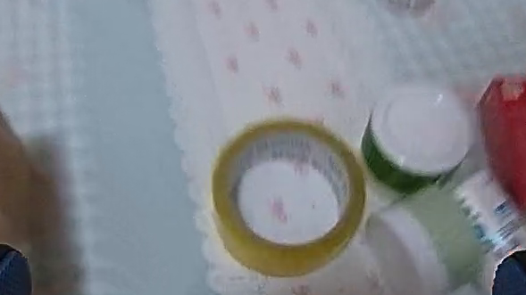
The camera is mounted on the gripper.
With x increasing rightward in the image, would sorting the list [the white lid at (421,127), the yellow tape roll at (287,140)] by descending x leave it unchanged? yes
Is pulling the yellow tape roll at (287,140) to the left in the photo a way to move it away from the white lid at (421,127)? yes
